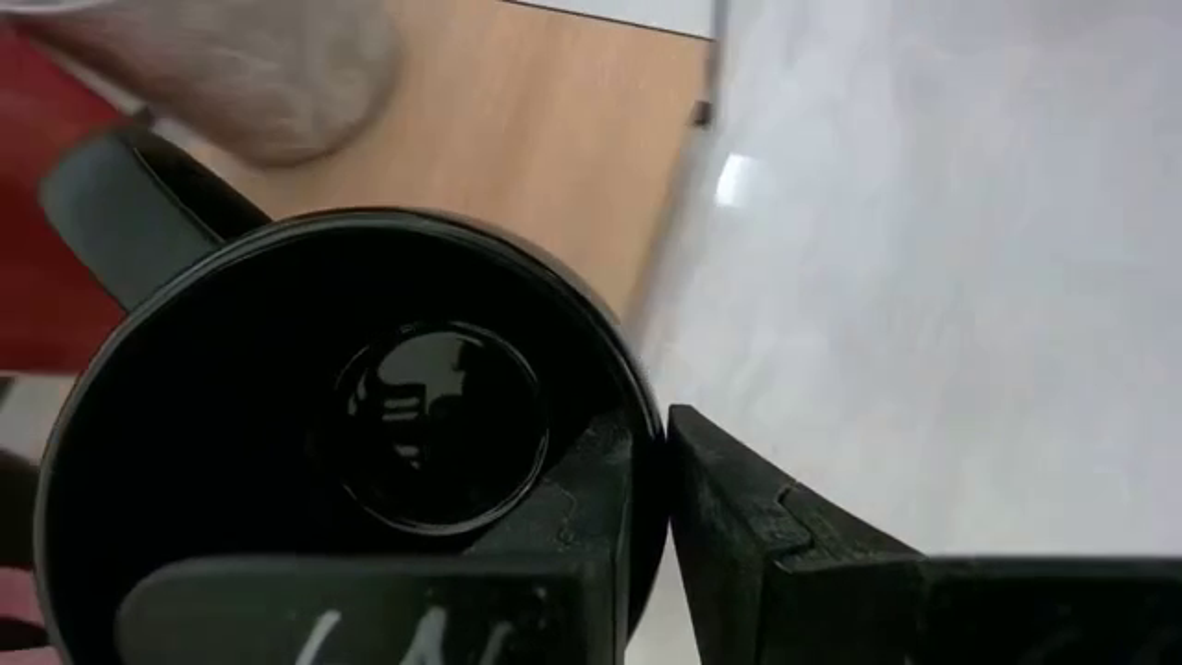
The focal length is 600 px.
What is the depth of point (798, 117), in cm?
26.1
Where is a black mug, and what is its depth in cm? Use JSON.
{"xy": [359, 368], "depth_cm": 14.2}
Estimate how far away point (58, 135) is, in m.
0.135
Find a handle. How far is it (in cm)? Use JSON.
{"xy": [144, 213], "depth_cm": 11.2}
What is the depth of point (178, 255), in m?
0.111
